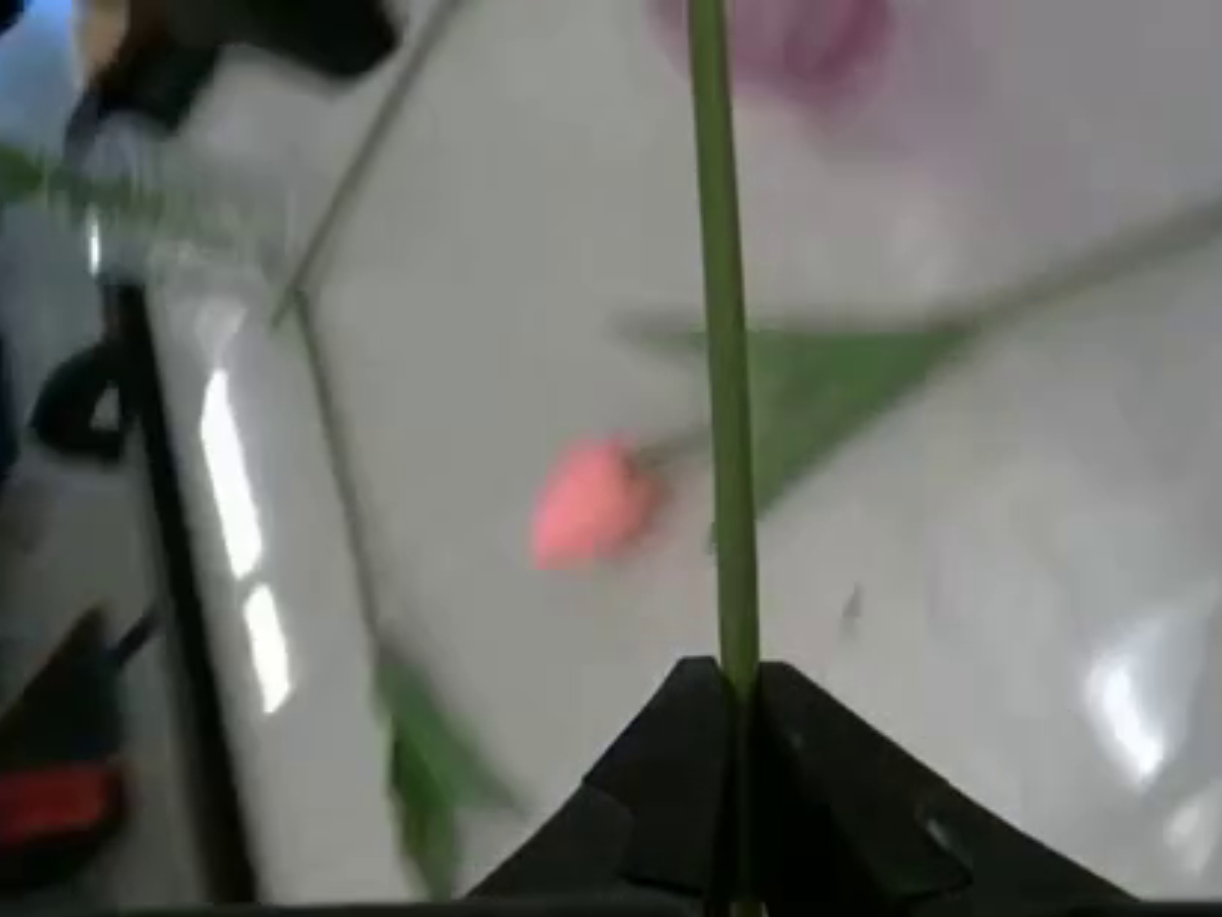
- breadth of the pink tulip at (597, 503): 3 centimeters.
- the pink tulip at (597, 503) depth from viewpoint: 29 centimeters.
